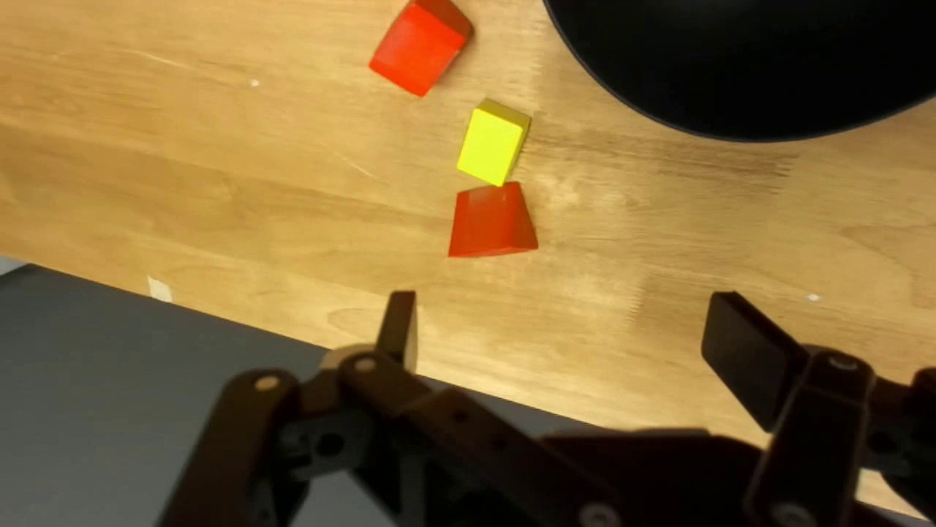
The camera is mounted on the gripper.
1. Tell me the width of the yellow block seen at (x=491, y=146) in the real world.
The yellow block seen at (x=491, y=146) is roughly 3.0 centimeters across.
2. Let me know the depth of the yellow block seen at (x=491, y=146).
The yellow block seen at (x=491, y=146) lies at roughly 28.5 centimeters from the camera.
